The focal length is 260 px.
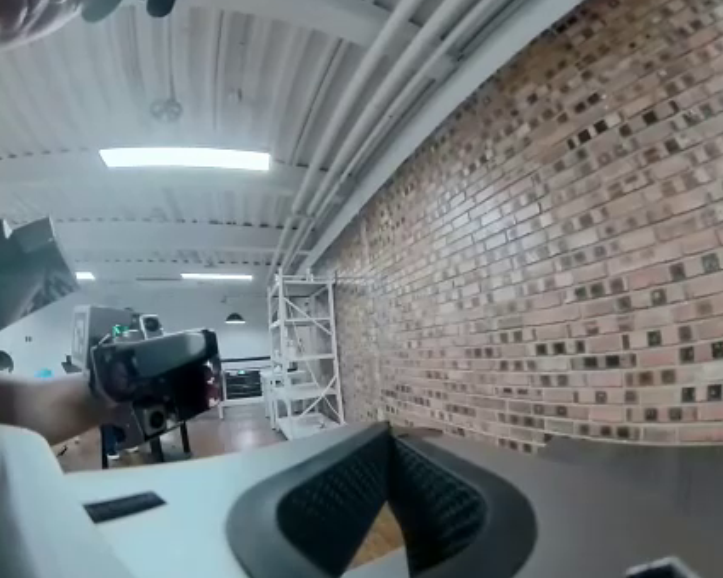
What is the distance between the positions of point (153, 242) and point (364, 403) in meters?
3.735

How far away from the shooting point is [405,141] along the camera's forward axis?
169.8cm

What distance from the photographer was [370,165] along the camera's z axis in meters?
2.220

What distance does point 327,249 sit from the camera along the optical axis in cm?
332.0

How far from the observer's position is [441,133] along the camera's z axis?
4.507 ft

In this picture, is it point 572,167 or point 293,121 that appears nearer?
point 572,167

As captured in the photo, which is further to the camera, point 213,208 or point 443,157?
point 213,208

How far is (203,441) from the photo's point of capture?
8.918ft

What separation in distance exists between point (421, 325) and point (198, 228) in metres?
3.675

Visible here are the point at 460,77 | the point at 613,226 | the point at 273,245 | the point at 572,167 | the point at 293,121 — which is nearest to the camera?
the point at 613,226

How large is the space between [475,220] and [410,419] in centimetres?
134.9

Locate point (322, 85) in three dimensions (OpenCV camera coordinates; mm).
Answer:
(-328, -1557, 1649)

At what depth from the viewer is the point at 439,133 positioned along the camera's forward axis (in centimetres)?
138.9

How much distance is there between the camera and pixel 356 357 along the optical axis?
2445 mm

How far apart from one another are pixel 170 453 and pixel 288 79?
3819 millimetres

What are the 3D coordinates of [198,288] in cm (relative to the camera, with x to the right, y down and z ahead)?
(-292.5, -2.0, 418.4)

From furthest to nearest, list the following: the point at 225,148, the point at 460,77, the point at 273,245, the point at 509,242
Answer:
the point at 273,245, the point at 225,148, the point at 460,77, the point at 509,242

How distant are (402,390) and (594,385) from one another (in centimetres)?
126.0

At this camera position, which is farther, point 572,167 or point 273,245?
point 273,245

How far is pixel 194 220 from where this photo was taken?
135.10 inches

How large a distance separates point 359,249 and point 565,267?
1829mm

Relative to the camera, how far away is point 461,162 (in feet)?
4.050

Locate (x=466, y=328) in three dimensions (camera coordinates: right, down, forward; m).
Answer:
(0.533, 0.204, 1.206)
